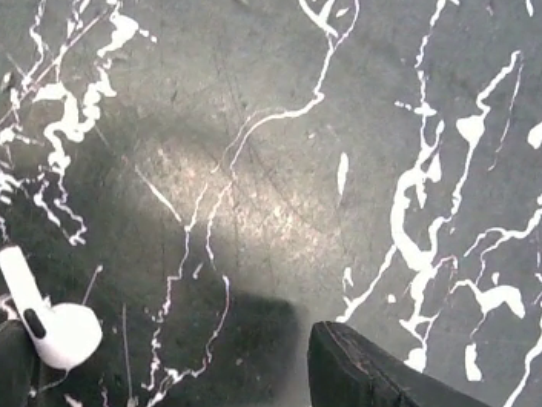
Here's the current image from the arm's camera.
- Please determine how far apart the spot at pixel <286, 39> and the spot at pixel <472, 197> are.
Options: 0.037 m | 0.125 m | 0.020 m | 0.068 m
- 0.068 m
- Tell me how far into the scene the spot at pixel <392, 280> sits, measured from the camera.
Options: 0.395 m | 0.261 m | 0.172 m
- 0.172 m
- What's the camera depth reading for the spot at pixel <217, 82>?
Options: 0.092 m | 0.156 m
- 0.156 m
